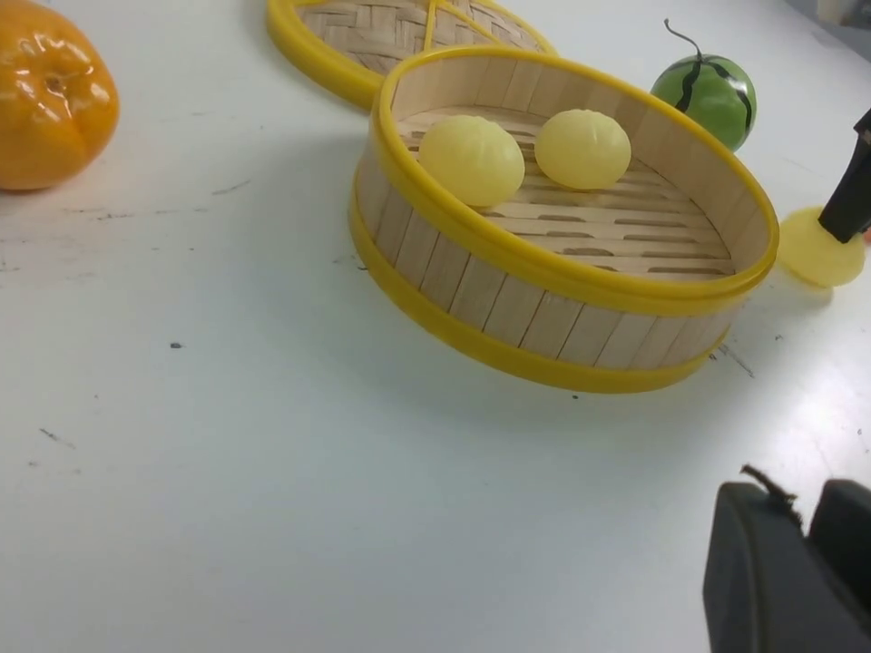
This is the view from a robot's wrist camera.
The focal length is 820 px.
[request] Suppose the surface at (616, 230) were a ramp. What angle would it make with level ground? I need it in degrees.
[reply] 3°
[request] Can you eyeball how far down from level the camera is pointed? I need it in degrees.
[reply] 39°
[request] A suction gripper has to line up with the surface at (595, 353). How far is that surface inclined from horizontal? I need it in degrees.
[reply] 89°
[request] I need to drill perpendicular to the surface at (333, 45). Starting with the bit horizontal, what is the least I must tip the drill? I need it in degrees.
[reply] 84°
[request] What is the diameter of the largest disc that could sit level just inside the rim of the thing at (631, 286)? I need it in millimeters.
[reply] 193 mm
